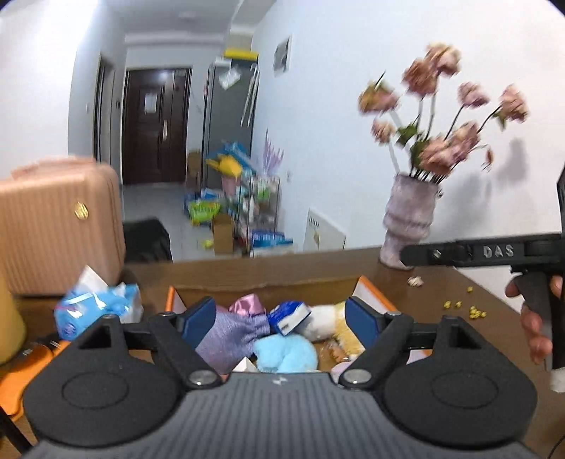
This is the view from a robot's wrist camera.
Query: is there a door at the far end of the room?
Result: yes, a dark brown one
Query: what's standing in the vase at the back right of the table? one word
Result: flowers
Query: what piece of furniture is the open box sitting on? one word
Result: table
Query: Measure the cardboard box at pixel (329,293) to the spot at pixel (229,335), straight line. Give it in inches.
Result: 8.1 inches
Query: How far from the camera would you say the spot at pixel (229,335) is in inches?
Result: 12.4 inches
